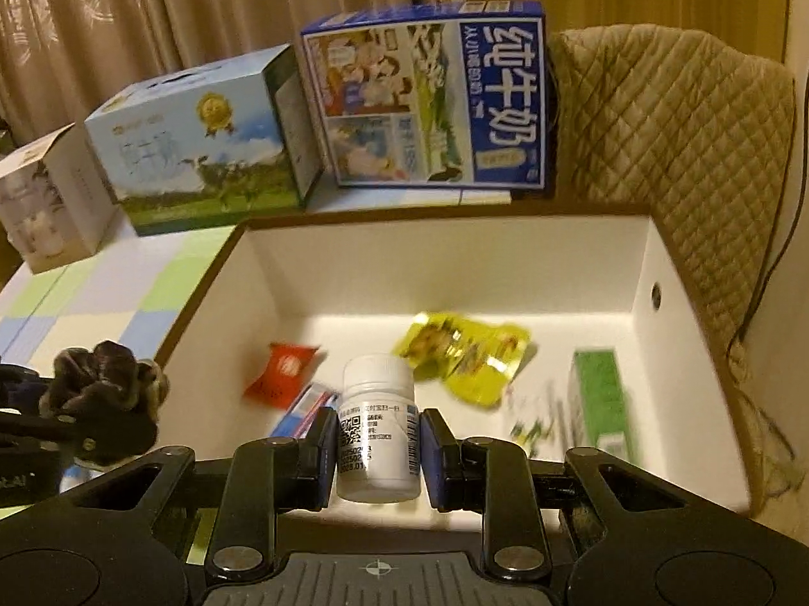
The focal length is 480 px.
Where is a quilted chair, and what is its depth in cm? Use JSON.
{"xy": [668, 131], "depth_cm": 52.2}
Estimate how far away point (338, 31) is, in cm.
48.4
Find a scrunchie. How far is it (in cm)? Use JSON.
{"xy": [103, 381], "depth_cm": 17.8}
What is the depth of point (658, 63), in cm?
47.8
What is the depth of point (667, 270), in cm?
29.6
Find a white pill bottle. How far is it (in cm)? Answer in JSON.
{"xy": [379, 429], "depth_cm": 12.9}
